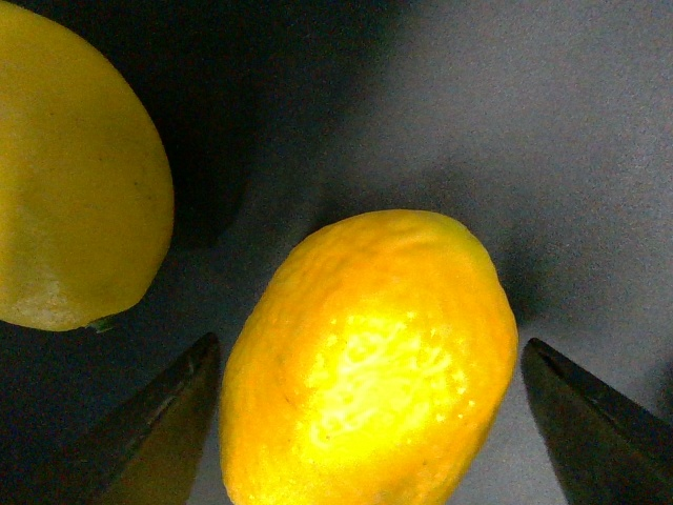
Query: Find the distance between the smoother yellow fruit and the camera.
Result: The camera is 3.2 inches from the smoother yellow fruit.
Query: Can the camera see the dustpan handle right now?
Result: no
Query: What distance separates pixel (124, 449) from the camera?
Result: Its depth is about 2.5 inches.
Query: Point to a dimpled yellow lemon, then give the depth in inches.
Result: (368, 317), 2.7 inches
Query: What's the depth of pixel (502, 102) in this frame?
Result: I'd estimate 4.0 inches.
